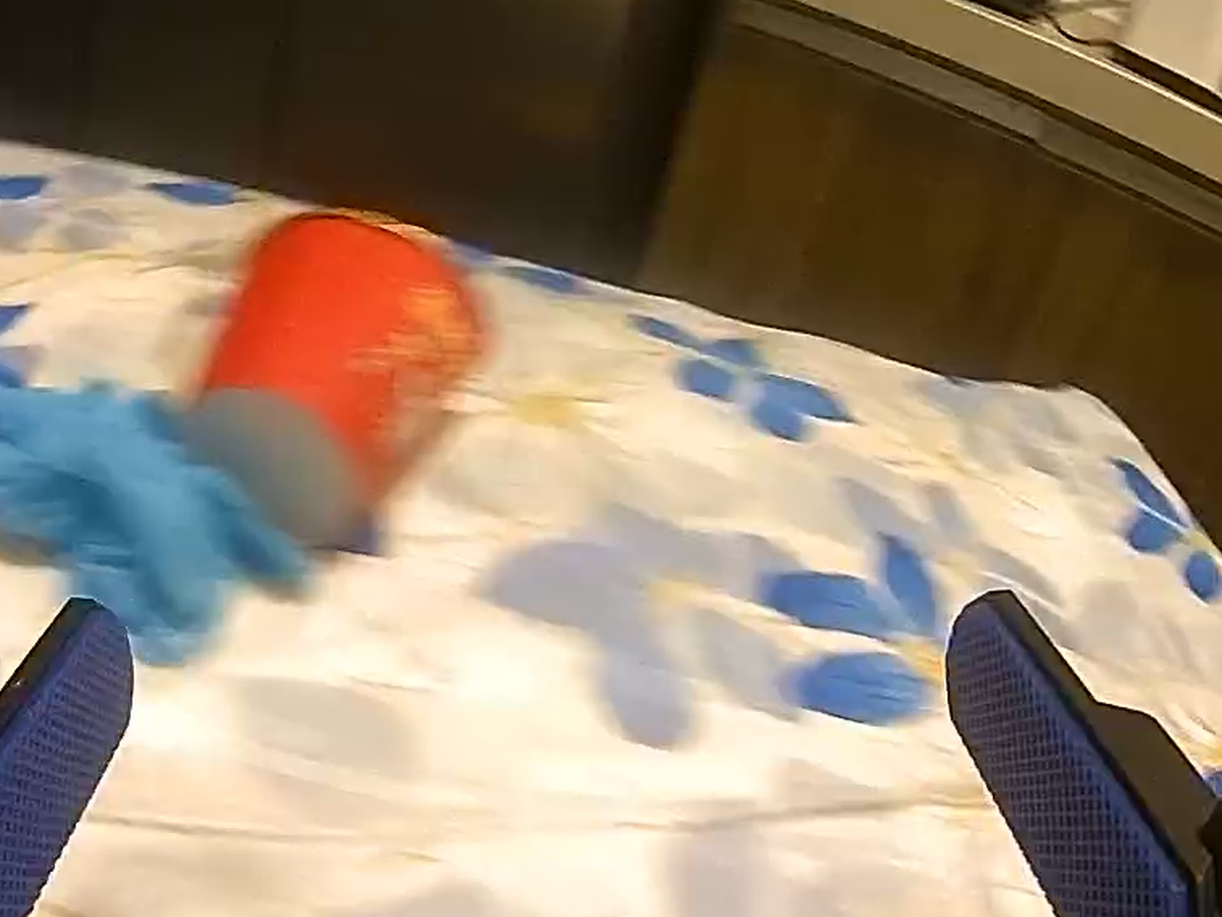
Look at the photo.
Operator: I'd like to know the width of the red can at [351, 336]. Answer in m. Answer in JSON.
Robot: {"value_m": 0.06}
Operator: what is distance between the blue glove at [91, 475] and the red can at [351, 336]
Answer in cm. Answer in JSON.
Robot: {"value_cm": 7}
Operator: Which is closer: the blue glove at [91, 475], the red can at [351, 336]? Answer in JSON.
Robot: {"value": "blue glove"}
